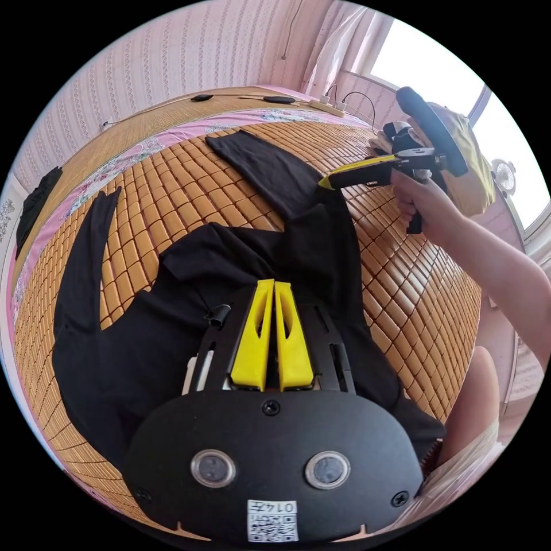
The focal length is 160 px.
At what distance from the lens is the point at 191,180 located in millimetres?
267

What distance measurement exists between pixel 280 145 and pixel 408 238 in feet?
1.365

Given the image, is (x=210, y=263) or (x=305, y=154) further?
(x=305, y=154)

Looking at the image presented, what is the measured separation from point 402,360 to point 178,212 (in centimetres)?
46.2

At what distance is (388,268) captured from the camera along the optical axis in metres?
0.258

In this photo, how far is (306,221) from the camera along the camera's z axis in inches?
9.29

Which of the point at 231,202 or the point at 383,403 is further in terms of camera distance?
the point at 231,202

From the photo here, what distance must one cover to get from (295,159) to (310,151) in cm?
8.7

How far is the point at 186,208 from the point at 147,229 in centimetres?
8.1

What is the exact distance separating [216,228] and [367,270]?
0.817 feet

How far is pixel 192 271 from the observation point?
0.645 feet

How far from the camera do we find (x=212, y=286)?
20.1cm

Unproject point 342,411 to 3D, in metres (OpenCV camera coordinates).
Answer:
(0.024, 0.047, 0.044)

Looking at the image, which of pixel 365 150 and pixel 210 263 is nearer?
pixel 210 263

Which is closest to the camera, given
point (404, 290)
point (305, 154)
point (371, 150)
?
point (404, 290)

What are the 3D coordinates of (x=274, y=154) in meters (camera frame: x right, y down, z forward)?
(-0.007, -0.315, 0.332)

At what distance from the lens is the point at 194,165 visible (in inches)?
11.27

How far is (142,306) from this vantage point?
17.5 cm

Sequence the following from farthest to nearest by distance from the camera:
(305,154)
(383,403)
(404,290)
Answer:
1. (305,154)
2. (404,290)
3. (383,403)

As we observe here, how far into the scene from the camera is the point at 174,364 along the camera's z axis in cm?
16.2

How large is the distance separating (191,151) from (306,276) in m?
0.431

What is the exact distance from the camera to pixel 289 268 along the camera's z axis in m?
0.217

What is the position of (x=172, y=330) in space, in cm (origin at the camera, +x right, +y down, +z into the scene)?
(-13.5, 6.4, 17.6)
